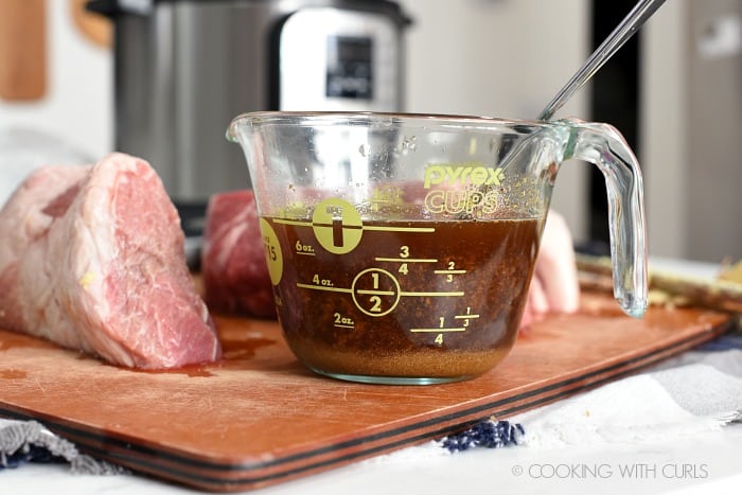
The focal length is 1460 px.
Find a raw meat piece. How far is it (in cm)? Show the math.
Pixel: (235, 258)
Edge pixels: (226, 193), (244, 313)
Span in pixels = √((244 − 226)² + (313 − 193)²) = 121 px
Real span ≈ 5.2 cm
Distance from the camera = focal length × real span / span in pixels = 1460 × 5.2 / 121 = 62.7 cm
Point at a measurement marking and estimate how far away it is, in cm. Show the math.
Pixel: (377, 292)
Edge pixels: (297, 285), (460, 296)
Span in pixels = √((460 − 297)² + (296 − 285)²) = 163 px
Real span ≈ 5.3 cm
Distance from the camera = focal length × real span / span in pixels = 1460 × 5.3 / 163 = 47.5 cm
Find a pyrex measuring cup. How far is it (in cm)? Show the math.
Pixel: (421, 233)
Edge pixels: (265, 246), (643, 217)
Span in pixels = √((643 − 265)² + (246 − 217)²) = 379 px
Real span ≈ 12.3 cm
Distance from the camera = focal length × real span / span in pixels = 1460 × 12.3 / 379 = 47.4 cm
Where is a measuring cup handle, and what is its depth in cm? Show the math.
Pixel: (620, 209)
Edge pixels: (599, 124), (643, 313)
Span in pixels = √((643 − 599)² + (313 − 124)²) = 194 px
Real span ≈ 6.4 cm
Distance from the camera = focal length × real span / span in pixels = 1460 × 6.4 / 194 = 48.2 cm
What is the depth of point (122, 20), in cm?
86.6
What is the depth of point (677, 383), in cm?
49.9
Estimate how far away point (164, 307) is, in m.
0.521
